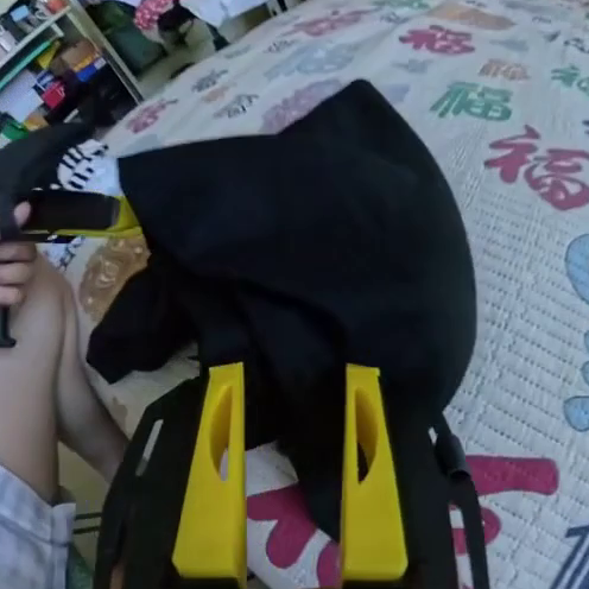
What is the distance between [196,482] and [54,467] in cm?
36.7

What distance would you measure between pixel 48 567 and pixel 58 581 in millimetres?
17

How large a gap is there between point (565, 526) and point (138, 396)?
0.353 m

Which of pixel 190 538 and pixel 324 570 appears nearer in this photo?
pixel 190 538

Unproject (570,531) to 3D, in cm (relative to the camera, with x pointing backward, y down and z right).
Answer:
(-12.8, 13.5, 17.7)

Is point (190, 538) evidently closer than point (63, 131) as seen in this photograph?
Yes

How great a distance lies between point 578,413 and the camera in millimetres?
164

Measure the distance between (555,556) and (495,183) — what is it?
0.303 metres

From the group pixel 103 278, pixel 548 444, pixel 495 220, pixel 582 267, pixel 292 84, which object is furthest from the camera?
pixel 292 84

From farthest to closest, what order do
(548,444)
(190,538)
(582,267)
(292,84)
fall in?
(292,84), (582,267), (548,444), (190,538)

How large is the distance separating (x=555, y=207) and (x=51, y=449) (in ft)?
1.889

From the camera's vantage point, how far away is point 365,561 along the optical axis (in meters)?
0.049

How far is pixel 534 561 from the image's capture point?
0.127 meters

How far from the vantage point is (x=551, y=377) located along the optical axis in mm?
182

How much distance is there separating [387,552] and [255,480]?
182 mm

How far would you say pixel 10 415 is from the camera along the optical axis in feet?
0.866

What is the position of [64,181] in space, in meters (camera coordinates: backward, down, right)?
(-0.438, -0.190, -0.343)

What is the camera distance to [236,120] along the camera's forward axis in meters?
0.468

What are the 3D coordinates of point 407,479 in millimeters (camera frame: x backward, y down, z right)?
(-68, 42, 27)

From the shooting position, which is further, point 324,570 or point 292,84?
point 292,84

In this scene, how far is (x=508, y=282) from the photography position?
0.742ft

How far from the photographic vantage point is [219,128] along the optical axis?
0.472 m

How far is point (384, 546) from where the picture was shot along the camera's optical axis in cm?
5.2
